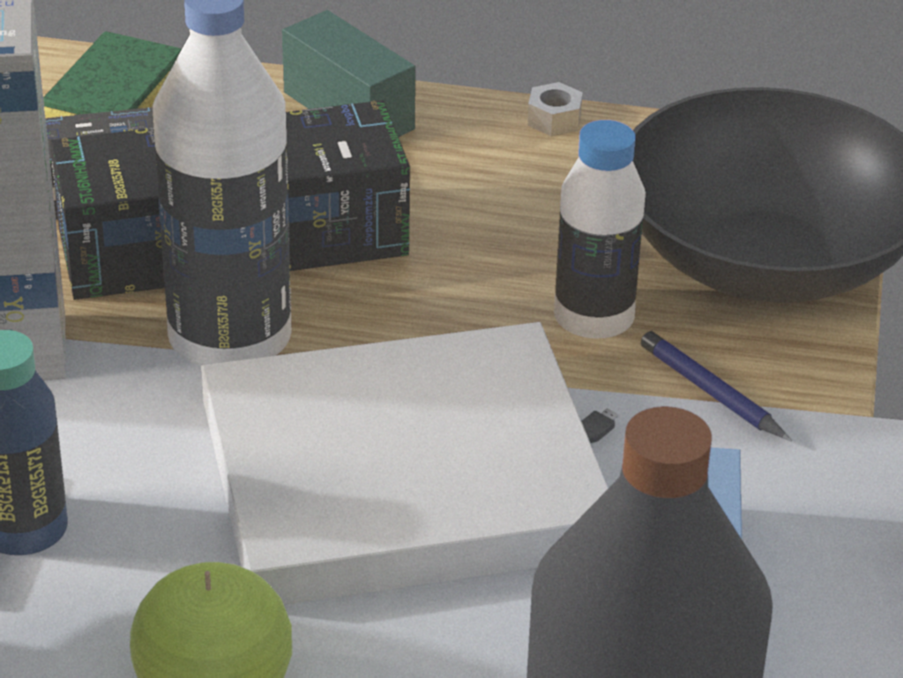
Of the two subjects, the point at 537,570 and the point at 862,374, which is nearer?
the point at 537,570

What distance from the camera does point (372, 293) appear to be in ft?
4.585

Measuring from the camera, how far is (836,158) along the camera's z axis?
146.6 centimetres

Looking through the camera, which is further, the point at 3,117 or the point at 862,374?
the point at 862,374

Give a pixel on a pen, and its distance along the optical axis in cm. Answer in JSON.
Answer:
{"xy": [712, 384], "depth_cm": 132.5}

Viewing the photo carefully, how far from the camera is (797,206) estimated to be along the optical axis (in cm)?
146.4

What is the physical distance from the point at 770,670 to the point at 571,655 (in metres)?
0.337

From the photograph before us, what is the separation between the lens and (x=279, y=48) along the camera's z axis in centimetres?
316.6

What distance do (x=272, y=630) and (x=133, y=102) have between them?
487 millimetres

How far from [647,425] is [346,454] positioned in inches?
16.89

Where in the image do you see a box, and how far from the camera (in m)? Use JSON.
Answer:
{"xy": [399, 460], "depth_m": 1.246}

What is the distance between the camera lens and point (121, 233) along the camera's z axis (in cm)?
136.5

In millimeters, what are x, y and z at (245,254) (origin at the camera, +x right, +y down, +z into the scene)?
(-110, -45, 1294)

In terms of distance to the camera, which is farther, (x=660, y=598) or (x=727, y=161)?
(x=727, y=161)

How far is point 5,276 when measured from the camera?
1.282 metres

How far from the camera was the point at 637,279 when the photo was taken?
4.475 ft

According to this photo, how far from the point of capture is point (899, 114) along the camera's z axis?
3.077 m

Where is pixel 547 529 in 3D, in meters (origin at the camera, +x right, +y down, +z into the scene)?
(0.048, 0.095, 1.209)

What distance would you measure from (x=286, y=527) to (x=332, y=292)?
8.94 inches
